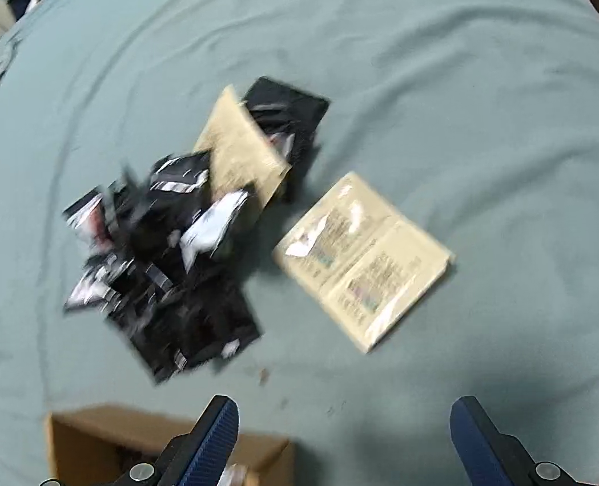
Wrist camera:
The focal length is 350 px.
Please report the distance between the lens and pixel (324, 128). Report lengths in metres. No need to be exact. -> 0.25 m
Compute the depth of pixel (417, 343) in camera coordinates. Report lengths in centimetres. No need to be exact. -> 20 cm
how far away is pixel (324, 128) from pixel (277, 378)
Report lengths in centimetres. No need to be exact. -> 17 cm
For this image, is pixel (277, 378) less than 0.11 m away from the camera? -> no
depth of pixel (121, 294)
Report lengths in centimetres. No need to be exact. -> 23 cm
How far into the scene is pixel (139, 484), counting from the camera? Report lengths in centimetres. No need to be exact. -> 6 cm
